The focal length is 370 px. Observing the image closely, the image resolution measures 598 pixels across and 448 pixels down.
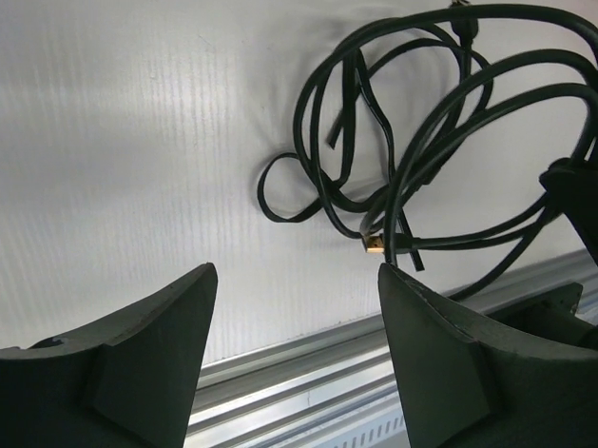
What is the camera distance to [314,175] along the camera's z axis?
0.250 metres

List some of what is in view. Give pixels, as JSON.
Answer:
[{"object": "cables", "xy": [421, 137]}]

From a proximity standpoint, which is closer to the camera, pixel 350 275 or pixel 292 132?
pixel 292 132

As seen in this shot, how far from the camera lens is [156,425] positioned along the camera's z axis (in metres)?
0.089

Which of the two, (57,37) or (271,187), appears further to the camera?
(271,187)

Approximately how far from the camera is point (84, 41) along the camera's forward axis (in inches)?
7.04

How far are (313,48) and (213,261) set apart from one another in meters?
0.149

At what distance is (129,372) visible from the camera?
7.5 centimetres

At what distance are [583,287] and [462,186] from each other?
322 mm

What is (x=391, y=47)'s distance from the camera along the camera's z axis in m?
0.259

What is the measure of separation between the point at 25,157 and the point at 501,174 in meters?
0.375

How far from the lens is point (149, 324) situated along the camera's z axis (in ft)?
0.280

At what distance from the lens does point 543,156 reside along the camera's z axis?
1.253ft

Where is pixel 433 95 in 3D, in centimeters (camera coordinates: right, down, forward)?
(10.5, -10.0, 29.0)

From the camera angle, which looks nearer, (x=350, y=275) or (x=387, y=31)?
(x=387, y=31)

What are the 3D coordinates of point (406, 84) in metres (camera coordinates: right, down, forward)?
(0.079, -0.103, 0.275)

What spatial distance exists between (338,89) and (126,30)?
0.427ft

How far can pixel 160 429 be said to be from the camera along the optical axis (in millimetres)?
91
